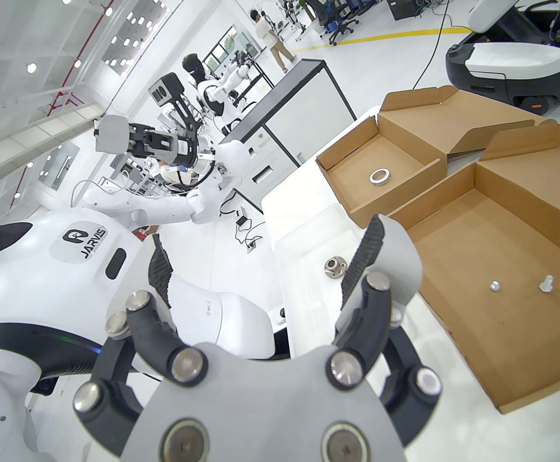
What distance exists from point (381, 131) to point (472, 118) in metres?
0.23

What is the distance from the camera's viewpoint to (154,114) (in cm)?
519.9

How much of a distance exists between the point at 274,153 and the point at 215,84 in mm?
1143

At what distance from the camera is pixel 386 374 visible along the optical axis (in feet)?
1.08

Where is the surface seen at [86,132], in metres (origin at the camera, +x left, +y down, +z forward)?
(4.634, -2.327, 5.145)

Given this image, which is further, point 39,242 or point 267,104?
point 267,104

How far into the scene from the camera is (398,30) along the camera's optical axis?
2.53m

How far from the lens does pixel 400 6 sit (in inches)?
100.14

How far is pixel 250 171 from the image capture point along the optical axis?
105.7 centimetres

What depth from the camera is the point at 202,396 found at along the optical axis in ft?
0.17

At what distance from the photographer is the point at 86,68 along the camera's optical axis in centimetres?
463.9

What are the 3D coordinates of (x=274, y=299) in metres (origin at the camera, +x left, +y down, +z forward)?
(-0.031, 0.604, 1.662)

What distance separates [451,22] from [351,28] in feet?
7.84

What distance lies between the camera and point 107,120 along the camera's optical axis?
30.9 centimetres

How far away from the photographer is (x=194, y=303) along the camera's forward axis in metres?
0.48

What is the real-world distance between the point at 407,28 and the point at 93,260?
3857 millimetres

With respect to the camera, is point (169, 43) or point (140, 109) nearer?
point (169, 43)

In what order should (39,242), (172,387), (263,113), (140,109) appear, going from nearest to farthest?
(172,387) → (39,242) → (263,113) → (140,109)

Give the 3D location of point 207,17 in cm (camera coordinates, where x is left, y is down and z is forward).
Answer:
(130.1, -438.4, 421.4)

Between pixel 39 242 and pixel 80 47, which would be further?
pixel 80 47

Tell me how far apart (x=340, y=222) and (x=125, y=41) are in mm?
6643

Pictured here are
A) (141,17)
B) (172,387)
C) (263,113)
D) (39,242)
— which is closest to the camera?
(172,387)

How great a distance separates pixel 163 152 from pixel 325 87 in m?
0.84
